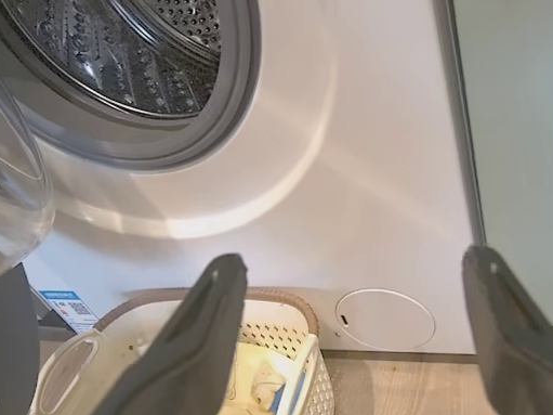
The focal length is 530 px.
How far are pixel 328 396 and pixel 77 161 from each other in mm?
351

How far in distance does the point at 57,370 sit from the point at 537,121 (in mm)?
531

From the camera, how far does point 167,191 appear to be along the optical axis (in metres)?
0.55

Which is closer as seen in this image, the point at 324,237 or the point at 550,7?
the point at 550,7

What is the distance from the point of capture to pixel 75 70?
0.59 m

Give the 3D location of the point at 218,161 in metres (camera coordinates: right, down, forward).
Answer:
(-0.054, -0.041, 0.500)

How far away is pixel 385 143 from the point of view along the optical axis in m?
0.40

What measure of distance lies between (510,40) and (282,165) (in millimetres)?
223

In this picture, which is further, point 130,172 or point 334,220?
point 130,172

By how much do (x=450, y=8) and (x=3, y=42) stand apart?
43.3cm

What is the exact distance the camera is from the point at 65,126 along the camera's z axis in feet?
1.77

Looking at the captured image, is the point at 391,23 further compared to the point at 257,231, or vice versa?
the point at 257,231

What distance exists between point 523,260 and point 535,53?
0.20 m

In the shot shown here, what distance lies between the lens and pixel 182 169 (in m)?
0.53

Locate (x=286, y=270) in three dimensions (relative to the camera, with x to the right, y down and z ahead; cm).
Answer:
(1.0, 6.6, 54.6)

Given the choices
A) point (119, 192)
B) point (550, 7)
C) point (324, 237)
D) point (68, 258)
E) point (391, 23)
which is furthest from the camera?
point (68, 258)

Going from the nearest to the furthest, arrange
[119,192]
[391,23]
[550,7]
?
[550,7] → [391,23] → [119,192]

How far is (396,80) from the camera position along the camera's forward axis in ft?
1.19

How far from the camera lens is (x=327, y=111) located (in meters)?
0.41

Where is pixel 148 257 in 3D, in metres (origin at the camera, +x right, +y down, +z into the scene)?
(-0.140, 0.056, 0.607)

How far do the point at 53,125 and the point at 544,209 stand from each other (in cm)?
46.0

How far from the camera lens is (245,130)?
18.26 inches

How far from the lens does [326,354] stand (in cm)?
65.2
